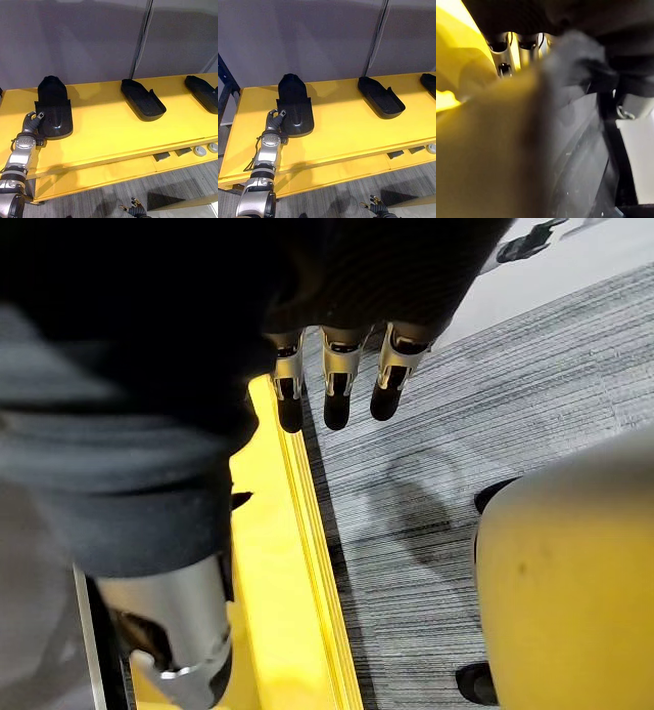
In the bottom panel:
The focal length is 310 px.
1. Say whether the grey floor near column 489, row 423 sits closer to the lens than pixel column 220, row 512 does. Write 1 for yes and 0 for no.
0
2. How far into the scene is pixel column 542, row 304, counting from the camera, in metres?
Approx. 0.48 m
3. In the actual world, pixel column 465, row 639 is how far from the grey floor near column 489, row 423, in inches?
Approx. 15 in
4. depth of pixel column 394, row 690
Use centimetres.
Approx. 60 cm
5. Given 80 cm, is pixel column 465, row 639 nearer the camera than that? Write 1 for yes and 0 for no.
1
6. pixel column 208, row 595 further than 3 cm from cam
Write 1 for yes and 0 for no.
1
